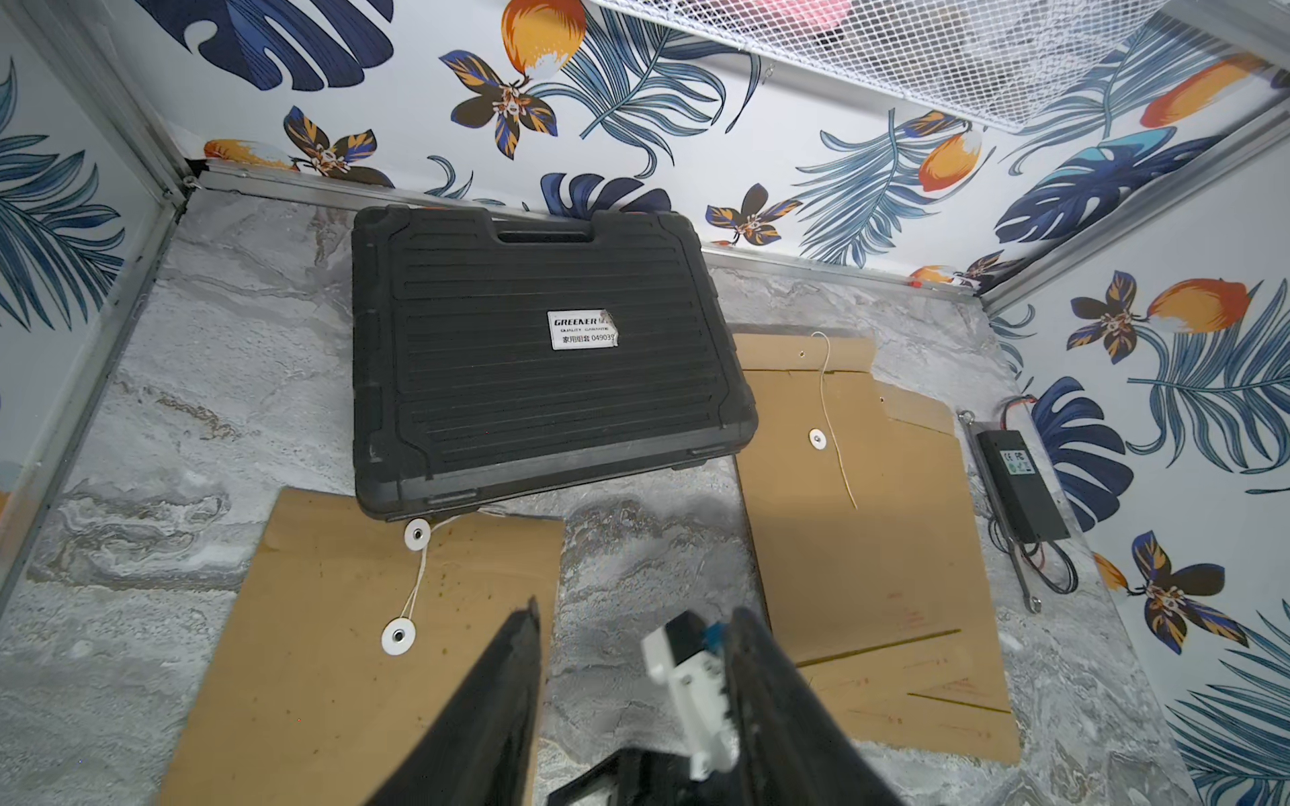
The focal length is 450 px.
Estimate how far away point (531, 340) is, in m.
0.415
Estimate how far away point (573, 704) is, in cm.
37.9
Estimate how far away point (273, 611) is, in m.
0.345
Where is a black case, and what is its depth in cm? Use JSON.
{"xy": [490, 415], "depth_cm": 37.6}
